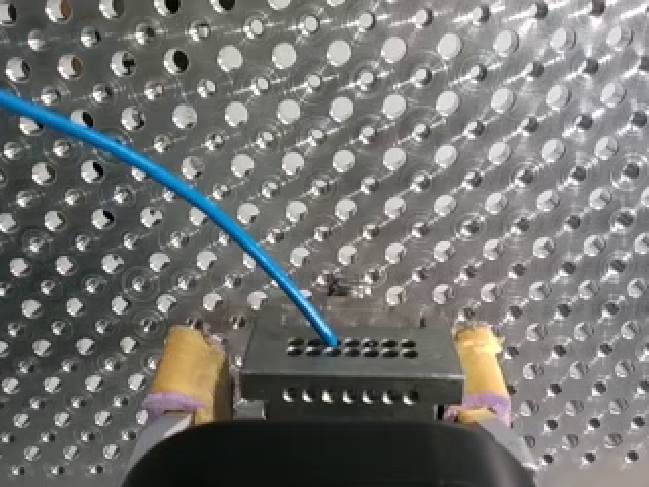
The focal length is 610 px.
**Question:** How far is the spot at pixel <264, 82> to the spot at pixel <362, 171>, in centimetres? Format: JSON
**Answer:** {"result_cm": 5.1}

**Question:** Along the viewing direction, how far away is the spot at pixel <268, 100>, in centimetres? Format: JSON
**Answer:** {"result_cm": 23.5}

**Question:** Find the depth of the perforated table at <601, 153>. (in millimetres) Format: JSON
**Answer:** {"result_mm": 240}

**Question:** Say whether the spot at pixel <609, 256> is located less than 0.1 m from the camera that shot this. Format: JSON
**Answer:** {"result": false}

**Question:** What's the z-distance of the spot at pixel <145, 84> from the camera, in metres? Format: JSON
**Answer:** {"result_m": 0.234}

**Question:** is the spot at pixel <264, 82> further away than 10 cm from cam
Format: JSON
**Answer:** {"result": true}

